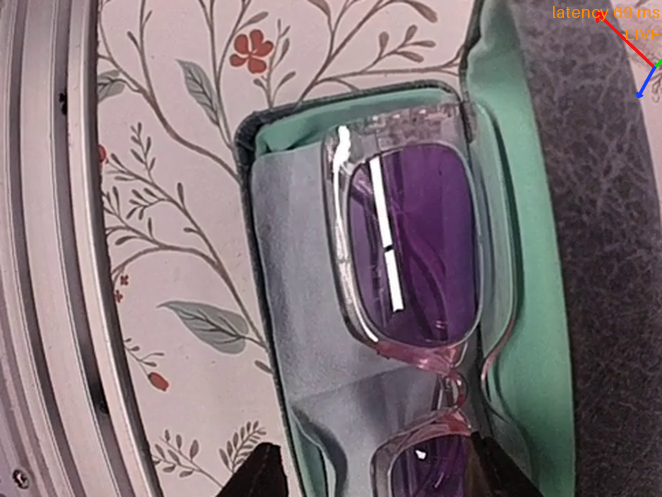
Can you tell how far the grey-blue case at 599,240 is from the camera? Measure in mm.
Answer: Around 52 mm.
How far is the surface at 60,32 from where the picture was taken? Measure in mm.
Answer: Around 163 mm.
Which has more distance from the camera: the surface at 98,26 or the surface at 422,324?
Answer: The surface at 98,26.
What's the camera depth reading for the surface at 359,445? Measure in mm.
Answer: Around 128 mm.
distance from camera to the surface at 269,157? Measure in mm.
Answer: Around 131 mm.
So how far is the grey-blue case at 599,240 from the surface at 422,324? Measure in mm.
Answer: Around 68 mm.
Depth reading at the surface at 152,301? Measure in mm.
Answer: Around 157 mm.
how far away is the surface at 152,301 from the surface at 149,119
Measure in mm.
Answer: Around 64 mm.
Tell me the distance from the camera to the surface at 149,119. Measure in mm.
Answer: Around 155 mm.
